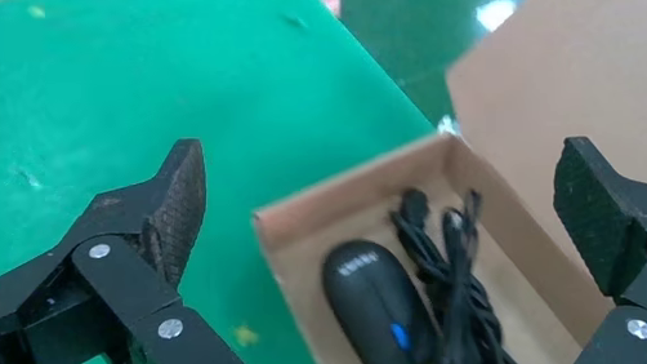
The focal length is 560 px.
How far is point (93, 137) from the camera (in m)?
0.54
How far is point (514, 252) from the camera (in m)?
0.45
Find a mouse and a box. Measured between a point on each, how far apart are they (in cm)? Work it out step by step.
Mouse: at (373, 307), depth ≈ 38.3 cm
Box: at (312, 200), depth ≈ 43.0 cm
Gap across the image ≈ 8.0 cm
Depth gap = 43.0 − 38.3 = 4.7 cm
Straight-line distance = √(gap across the image² + depth gap²) = √(8.0² + 4.7²) = 9.3 cm
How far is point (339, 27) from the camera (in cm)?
68.2
